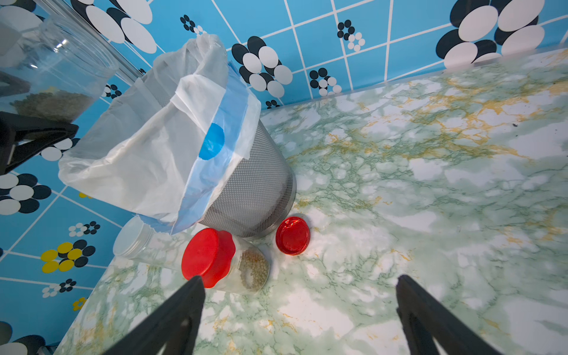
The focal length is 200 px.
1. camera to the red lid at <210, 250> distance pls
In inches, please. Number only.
10.3
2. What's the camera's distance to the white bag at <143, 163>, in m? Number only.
0.193
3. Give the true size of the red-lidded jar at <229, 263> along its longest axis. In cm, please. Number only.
13.5
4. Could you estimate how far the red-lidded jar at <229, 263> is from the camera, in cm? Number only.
26.9
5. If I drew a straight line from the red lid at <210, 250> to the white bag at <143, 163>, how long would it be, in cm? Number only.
13.0
